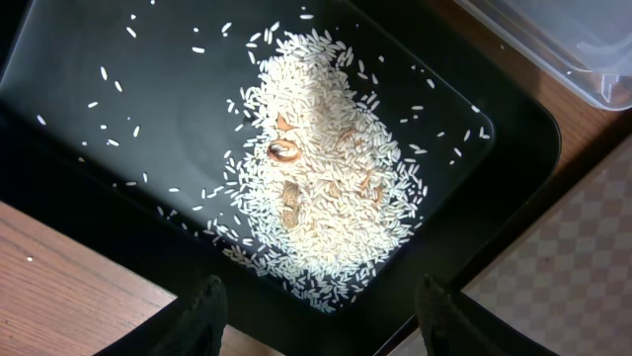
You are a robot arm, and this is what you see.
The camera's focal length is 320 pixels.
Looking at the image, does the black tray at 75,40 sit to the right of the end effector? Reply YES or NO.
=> NO.
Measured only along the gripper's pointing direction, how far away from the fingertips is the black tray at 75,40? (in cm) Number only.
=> 11.2
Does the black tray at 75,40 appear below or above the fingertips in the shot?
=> Above.
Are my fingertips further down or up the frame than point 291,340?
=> Up.
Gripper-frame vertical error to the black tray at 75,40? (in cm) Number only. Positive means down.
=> -6.4
